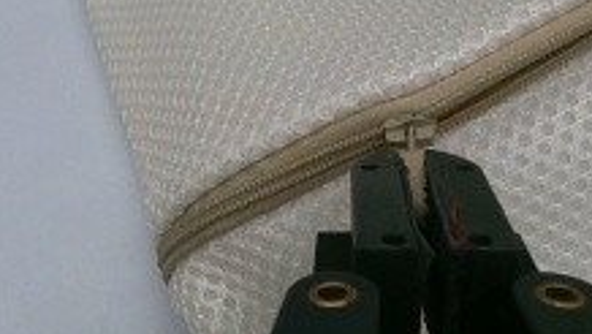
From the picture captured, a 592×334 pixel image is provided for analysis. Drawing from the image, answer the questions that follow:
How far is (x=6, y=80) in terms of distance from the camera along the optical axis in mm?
186

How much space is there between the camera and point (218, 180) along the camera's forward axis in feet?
0.388

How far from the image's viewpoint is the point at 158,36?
0.578 ft

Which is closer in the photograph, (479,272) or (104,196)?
(479,272)

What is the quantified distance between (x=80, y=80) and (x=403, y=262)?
0.453 ft

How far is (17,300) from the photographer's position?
14.4 cm

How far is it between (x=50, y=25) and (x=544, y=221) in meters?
0.165

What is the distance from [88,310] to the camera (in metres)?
0.141

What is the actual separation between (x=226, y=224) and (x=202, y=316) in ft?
0.058

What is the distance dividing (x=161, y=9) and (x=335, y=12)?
0.058 metres

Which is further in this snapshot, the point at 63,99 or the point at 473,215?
the point at 63,99

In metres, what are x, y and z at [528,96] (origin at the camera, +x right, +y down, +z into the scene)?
(0.047, -0.014, 0.116)

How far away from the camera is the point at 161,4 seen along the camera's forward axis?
0.185 meters

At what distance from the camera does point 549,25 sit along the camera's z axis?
0.117 meters

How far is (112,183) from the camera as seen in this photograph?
16.2 cm

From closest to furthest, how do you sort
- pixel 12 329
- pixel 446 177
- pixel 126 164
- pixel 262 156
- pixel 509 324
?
pixel 509 324 < pixel 446 177 < pixel 262 156 < pixel 12 329 < pixel 126 164

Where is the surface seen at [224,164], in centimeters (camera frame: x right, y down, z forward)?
(-1.4, 0.0, 11.8)

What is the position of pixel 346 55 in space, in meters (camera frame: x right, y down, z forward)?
(0.011, -0.025, 0.131)

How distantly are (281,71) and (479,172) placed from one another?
2.25 inches

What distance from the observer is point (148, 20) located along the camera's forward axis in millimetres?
183

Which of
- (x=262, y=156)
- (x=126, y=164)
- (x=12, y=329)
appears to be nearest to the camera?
(x=262, y=156)

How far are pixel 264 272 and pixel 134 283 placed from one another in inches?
1.90
